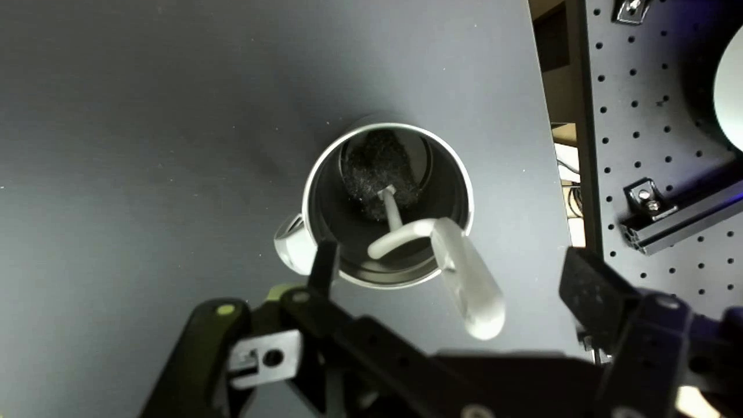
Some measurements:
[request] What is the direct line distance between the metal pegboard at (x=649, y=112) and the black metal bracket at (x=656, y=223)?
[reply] 10.9 cm
